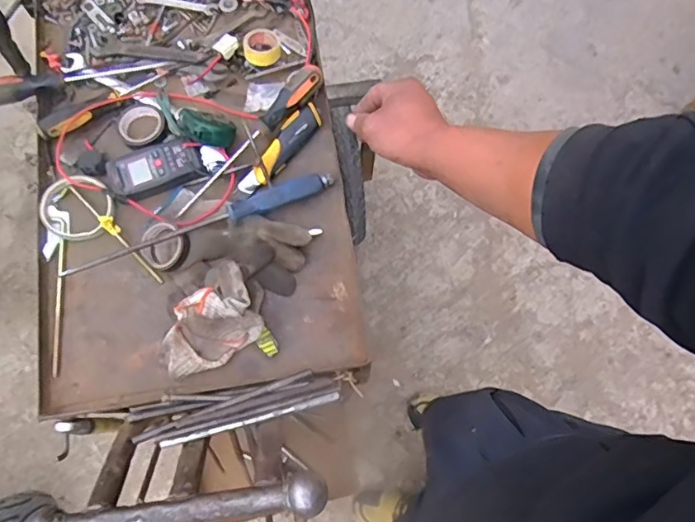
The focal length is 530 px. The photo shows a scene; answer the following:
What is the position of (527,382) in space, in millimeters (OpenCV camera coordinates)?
(450, 303, 1337)

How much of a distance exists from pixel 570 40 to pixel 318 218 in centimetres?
134.2

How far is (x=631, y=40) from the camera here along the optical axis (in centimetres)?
160.8

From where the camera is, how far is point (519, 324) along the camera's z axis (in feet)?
4.482

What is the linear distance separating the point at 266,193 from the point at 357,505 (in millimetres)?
860

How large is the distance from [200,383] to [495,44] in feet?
4.669

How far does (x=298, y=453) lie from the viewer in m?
0.876

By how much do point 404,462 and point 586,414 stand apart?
46.5 cm

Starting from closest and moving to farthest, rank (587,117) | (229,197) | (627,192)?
(627,192) < (229,197) < (587,117)

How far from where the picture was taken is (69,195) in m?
0.679

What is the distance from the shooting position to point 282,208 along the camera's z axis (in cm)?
66.7

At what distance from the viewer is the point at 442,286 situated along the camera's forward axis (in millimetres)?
1395

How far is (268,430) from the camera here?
54.1 cm

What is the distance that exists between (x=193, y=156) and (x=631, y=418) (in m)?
1.202

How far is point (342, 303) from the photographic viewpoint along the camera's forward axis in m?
0.639

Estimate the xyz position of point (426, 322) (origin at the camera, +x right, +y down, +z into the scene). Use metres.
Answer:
(0.201, 0.157, 1.362)

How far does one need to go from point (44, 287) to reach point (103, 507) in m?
0.285

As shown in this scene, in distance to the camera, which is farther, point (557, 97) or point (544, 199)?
point (557, 97)

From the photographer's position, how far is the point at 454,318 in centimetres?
136.5

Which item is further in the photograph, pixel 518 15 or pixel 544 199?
pixel 518 15

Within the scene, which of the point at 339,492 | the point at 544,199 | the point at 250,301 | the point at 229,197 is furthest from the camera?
the point at 339,492

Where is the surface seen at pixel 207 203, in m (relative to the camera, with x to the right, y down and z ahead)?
(-0.173, -0.071, 0.660)

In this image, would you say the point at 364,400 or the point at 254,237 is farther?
the point at 364,400
